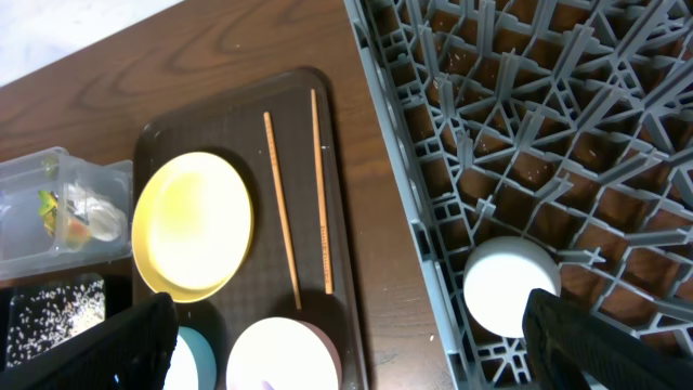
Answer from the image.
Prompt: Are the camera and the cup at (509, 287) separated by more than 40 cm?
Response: No.

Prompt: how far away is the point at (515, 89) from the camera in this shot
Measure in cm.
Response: Approx. 33.2 cm.

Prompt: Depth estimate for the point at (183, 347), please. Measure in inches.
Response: Approx. 15.0 in.

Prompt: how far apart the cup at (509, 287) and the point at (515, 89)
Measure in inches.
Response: Approx. 7.7 in.

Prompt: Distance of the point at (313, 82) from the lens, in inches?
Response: Approx. 16.7 in.

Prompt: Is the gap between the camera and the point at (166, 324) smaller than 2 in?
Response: No.

